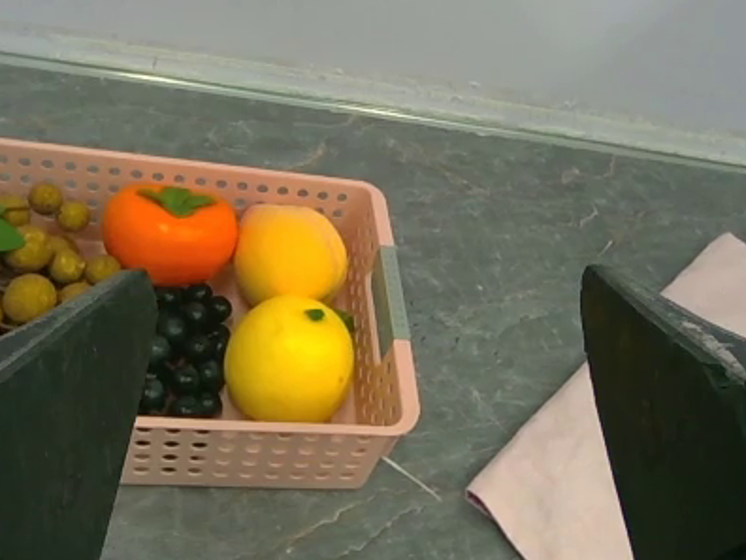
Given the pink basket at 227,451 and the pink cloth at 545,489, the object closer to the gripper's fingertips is the pink basket.
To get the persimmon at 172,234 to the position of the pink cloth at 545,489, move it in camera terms 9 inches right, 6 inches down and 0 inches forward.
